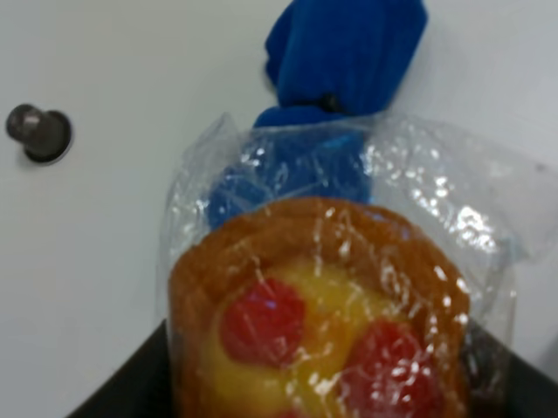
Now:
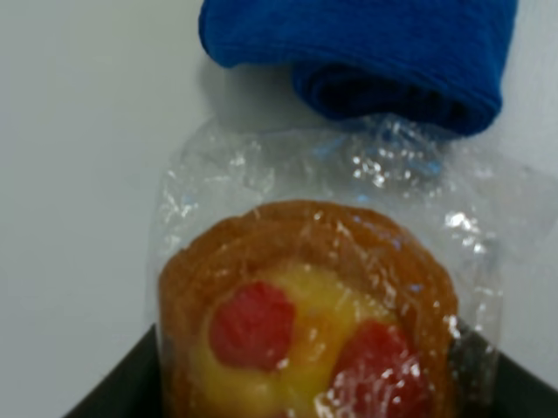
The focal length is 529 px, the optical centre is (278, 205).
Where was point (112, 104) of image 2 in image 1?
[137, 248]
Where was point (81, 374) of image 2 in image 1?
out of view
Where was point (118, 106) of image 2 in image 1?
[141, 249]
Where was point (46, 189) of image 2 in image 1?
[93, 306]
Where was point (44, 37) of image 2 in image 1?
[90, 202]
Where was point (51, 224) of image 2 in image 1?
[97, 330]
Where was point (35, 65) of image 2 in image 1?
[85, 221]
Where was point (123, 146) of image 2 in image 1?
[145, 276]
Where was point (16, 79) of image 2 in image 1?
[71, 231]
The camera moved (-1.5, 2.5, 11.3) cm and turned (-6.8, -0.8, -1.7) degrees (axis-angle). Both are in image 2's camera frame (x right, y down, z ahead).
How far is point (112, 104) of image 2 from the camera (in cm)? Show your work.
Same point in image 1: (137, 248)
Lens distortion: small
With the camera's turn undone = (137, 248) rotated by (6.8, 0.8, 1.7) degrees = (145, 181)
Parallax in y = 181 - 104 = 77 px
Pixels from centre = 181 - 205 = -24 px
Depth = (focal length × move down - pixels from centre × move ahead) / parallax = (529 × 2.5 - (-24) × 11.3) / 77 = (1322.5 - (-271.2)) / 77 = 1593.7 / 77 = 20.7 cm
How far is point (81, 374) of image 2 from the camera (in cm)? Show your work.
Same point in image 1: out of view, so can't triangulate
Depth by eye ≈ 19.0 cm
